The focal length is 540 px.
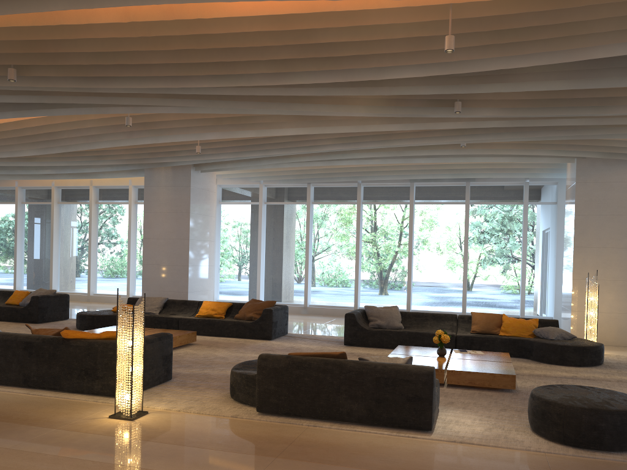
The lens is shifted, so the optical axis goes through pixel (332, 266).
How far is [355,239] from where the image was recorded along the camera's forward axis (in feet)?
47.3

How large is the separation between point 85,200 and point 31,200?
2.02 m

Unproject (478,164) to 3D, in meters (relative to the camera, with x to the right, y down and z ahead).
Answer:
(3.33, -2.33, 12.37)

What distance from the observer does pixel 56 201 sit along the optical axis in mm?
16792

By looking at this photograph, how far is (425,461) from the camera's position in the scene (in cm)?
414

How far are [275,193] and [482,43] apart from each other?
1014cm

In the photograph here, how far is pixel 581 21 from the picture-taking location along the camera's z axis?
5.03m

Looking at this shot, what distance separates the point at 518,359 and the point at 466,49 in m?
5.00

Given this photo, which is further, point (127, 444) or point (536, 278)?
point (536, 278)

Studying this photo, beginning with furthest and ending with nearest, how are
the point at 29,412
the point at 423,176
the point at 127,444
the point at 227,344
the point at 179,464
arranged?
the point at 423,176 > the point at 227,344 > the point at 29,412 > the point at 127,444 > the point at 179,464

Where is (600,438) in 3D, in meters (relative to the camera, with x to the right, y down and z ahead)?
(2.16, 1.39, 4.37)

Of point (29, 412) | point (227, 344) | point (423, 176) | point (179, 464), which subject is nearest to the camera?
point (179, 464)

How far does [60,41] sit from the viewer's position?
6079 mm

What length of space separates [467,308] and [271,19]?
976 centimetres

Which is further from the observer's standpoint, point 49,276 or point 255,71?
point 49,276

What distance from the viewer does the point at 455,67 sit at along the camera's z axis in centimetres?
570

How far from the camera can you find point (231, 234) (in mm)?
15373

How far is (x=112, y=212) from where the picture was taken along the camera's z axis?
16396 millimetres

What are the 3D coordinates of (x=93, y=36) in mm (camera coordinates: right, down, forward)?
(-2579, -2483, 5860)

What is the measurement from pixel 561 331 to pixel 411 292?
5427 mm

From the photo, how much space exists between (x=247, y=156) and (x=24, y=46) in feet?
17.1

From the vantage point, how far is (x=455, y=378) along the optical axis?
255 inches

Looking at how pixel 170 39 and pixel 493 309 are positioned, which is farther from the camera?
pixel 493 309
